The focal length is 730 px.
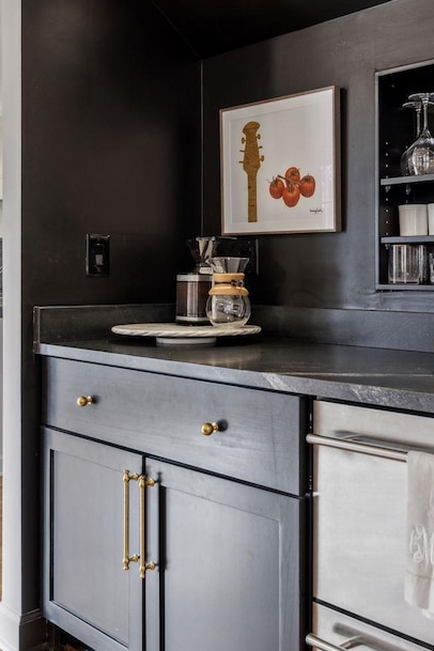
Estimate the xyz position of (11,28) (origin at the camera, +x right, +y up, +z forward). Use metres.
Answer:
(-0.59, 0.86, 2.10)

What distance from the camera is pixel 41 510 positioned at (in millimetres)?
2171

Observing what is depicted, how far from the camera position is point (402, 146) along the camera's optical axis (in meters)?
2.01

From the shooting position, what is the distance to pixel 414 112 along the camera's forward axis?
2013 millimetres

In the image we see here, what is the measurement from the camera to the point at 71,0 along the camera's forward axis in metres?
2.16

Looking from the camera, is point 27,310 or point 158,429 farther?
point 27,310

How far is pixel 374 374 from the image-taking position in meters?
1.43

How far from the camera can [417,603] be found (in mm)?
1209

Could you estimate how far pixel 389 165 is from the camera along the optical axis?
1987 mm

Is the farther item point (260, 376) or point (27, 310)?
point (27, 310)

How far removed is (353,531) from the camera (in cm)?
134

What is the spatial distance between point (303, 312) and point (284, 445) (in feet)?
2.70

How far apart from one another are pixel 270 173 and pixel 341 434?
1150 mm

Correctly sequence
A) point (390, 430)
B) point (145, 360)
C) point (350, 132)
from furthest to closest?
point (350, 132) → point (145, 360) → point (390, 430)

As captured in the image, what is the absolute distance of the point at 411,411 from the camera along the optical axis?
1.25 meters

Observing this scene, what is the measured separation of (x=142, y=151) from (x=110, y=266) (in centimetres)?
39

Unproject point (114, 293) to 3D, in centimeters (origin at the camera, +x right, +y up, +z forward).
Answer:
(-32, 10, 233)

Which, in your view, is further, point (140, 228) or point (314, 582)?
point (140, 228)

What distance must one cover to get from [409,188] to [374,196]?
0.10 metres

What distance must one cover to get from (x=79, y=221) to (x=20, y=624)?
3.79ft

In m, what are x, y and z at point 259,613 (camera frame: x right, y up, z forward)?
(0.09, -0.58, 1.52)

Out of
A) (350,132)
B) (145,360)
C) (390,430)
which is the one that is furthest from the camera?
(350,132)

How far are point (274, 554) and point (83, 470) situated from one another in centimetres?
70
